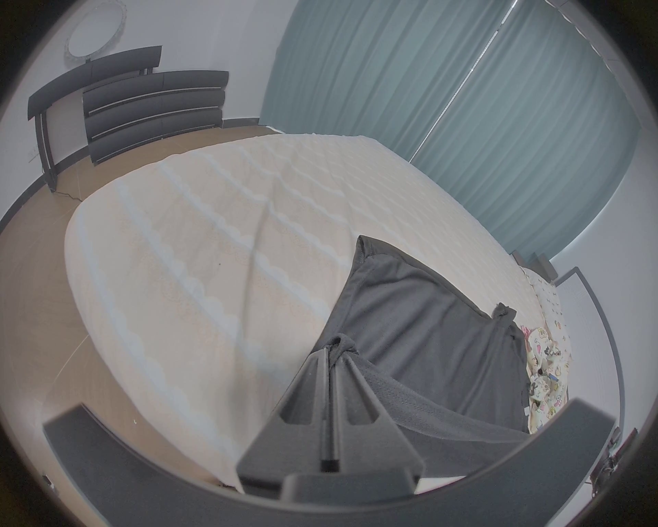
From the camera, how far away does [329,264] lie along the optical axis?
231mm

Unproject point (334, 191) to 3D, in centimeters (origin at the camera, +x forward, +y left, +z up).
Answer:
(35.6, -1.4, 15.1)

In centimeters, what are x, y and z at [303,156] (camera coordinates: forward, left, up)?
(41.2, 6.4, 27.5)

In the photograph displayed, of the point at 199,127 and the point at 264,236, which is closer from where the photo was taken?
the point at 264,236

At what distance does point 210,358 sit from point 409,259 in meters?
0.30

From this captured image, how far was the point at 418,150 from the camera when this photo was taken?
118.8 centimetres

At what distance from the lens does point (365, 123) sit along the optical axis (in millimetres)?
1256

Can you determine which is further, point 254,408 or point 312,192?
point 312,192

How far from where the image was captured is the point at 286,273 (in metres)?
0.20

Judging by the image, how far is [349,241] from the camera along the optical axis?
0.27 metres

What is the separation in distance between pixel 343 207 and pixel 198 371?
0.32 metres

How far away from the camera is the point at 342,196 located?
0.36 meters

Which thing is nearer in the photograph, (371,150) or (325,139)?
(325,139)

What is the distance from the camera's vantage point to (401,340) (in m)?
0.19

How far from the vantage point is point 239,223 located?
0.688 feet

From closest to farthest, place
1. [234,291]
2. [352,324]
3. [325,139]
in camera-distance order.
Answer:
[234,291]
[352,324]
[325,139]

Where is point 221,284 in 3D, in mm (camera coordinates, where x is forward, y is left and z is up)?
(158, 103, -20)

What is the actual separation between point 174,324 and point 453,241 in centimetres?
65.3

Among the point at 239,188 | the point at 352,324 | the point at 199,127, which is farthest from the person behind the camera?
the point at 199,127

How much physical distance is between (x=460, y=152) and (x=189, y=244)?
1680mm

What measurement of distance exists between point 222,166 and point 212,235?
0.545ft

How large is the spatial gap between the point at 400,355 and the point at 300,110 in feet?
6.76

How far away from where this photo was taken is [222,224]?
19.9 cm
